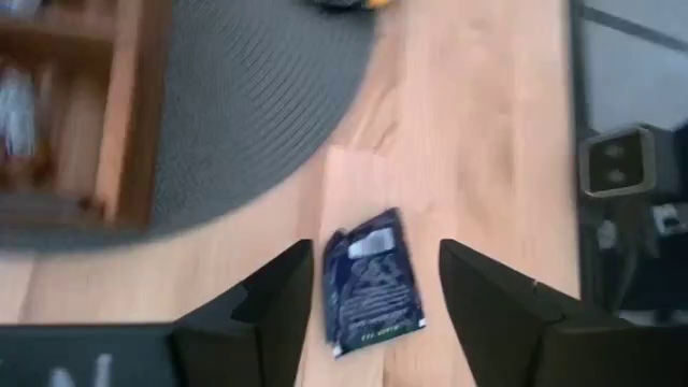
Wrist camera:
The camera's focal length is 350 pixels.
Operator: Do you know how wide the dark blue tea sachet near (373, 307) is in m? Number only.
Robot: 0.056
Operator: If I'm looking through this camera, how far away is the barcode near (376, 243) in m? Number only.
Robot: 0.203
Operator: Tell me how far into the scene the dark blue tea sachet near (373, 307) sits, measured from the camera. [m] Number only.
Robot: 0.198
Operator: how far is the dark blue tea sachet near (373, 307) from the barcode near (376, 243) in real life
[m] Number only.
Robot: 0.036
